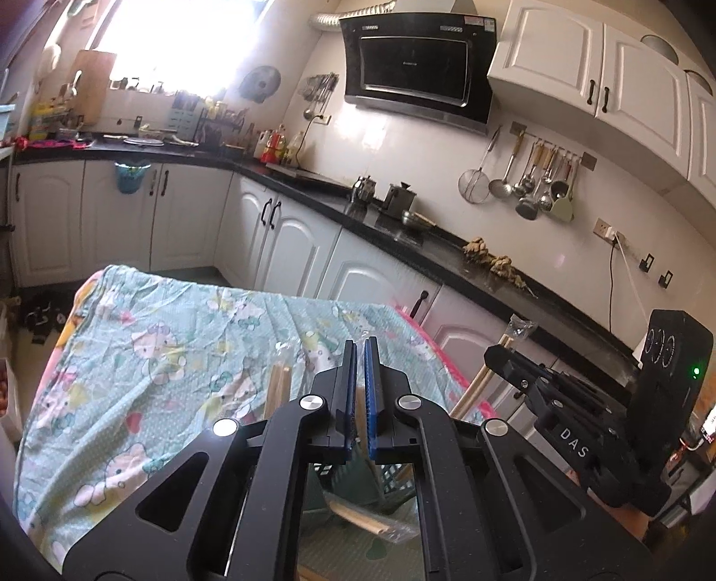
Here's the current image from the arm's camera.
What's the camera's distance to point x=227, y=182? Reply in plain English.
Roughly 129 cm.
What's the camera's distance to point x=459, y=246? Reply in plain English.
Roughly 119 cm.
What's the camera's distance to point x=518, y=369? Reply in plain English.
Roughly 15 cm.
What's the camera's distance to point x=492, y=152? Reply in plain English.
Roughly 106 cm.
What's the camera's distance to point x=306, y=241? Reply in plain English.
Roughly 103 cm.
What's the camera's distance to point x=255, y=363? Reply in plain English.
Roughly 40 cm.
